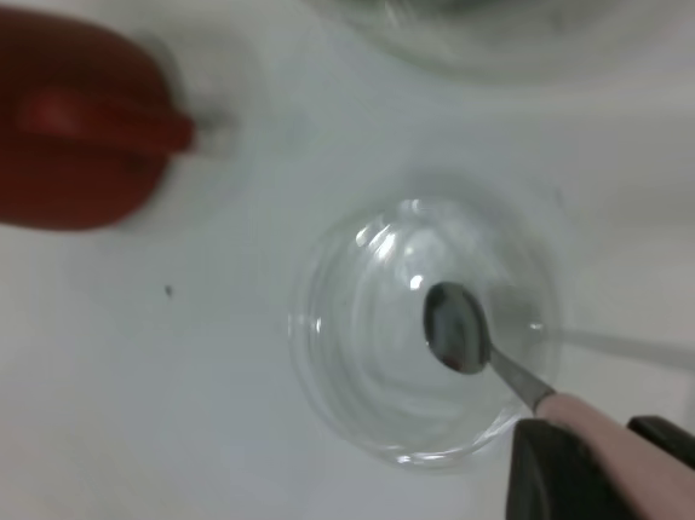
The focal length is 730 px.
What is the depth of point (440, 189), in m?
0.24
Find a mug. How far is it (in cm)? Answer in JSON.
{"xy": [53, 130], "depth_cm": 25.6}
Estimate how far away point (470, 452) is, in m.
0.23
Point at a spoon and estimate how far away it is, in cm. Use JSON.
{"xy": [661, 498], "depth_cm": 11.3}
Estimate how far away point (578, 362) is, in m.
0.21
